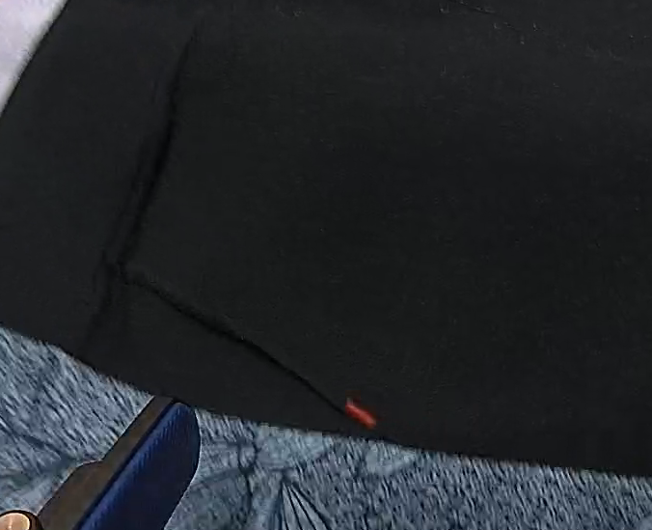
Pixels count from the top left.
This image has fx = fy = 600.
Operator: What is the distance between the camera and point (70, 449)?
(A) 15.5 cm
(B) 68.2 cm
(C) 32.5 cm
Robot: A
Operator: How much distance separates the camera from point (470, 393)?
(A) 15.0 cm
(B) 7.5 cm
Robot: A
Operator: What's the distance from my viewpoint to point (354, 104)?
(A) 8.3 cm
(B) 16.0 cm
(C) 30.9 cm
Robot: B
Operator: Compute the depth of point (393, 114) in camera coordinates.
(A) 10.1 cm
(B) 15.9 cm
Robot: B
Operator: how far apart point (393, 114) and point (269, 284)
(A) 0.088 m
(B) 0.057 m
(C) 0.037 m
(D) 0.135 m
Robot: B
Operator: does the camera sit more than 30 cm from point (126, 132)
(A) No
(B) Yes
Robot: A
